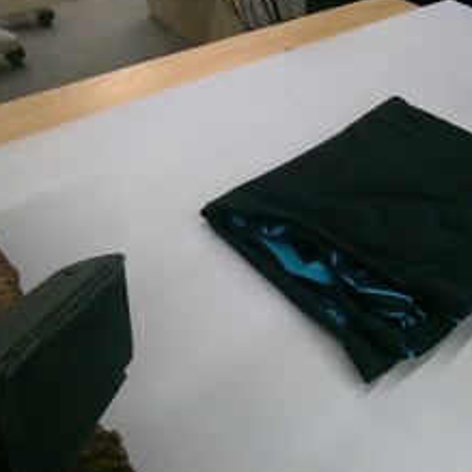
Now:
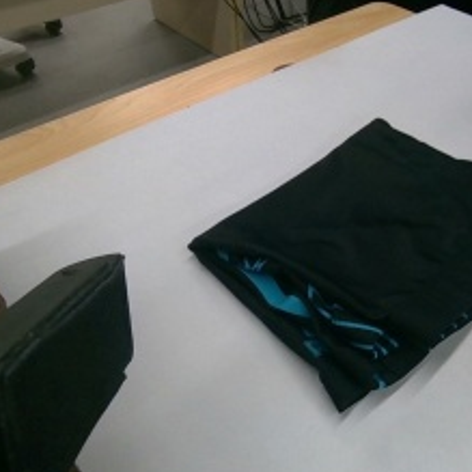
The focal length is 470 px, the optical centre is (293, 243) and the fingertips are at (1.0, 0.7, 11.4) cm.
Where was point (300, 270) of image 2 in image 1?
[325, 235]
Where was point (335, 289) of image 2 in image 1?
[361, 255]
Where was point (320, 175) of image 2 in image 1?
[338, 148]
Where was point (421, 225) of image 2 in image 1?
[444, 199]
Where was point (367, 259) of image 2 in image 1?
[391, 229]
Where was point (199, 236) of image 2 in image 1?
[212, 201]
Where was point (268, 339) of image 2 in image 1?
[286, 307]
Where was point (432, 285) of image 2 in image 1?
[460, 256]
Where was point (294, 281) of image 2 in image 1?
[317, 246]
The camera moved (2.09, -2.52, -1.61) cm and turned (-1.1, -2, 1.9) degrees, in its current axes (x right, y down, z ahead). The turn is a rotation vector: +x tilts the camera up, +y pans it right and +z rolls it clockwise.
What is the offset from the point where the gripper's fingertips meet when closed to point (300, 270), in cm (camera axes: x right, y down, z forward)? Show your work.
Same point in image 1: (325, 235)
Lens distortion: small
With the camera's turn undone = (325, 235) rotated by (1.1, 2, -1.9) degrees = (341, 225)
Shift in y = 225 - 270 = -45 px
Pixels from centre = 225 - 243 = -18 px
Depth = (focal length × move down - pixels from centre × move ahead) / shift = (470 × (-2.52) - (-18) × (-1.61)) / (-45) = (-1184.4 - 28.98) / (-45) = -1213.38 / (-45) = 27.0 cm
Right of the camera = (x - centre x) × depth / focal length = (300 - 293) × 27.0 / 470 = 0.4 cm
Down from the camera = (y - centre y) × depth / focal length = (270 - 243) × 27.0 / 470 = 1.6 cm
Offset = (right, down, depth) - fingertips = (0.4, 1.6, 27.0) - (1.0, 0.7, 11.4) = (-0.6, 0.9, 15.6) cm
Would closing now pinch that exact spot? no
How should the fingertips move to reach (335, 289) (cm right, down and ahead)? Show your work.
Same point in image 1: (361, 255)
Lens distortion: small
With the camera's turn undone = (361, 255) rotated by (1.1, 2, -1.9) degrees = (378, 243)
Shift in y = 243 - 289 = -46 px
Pixels from centre = 243 - 243 = 0 px
Depth = (focal length × move down - pixels from centre × move ahead) / shift = (470 × (-2.52) - 0 × (-1.61)) / (-46) = (-1184.4 - 0) / (-46) = -1184.4 / (-46) = 25.7 cm
Right of the camera = (x - centre x) × depth / focal length = (335 - 293) × 25.7 / 470 = 2.3 cm
Down from the camera = (y - centre y) × depth / focal length = (289 - 243) × 25.7 / 470 = 2.5 cm
Offset = (right, down, depth) - fingertips = (2.3, 2.5, 25.7) - (1.0, 0.7, 11.4) = (1.3, 1.8, 14.3) cm
Would closing now pinch that exact spot? no
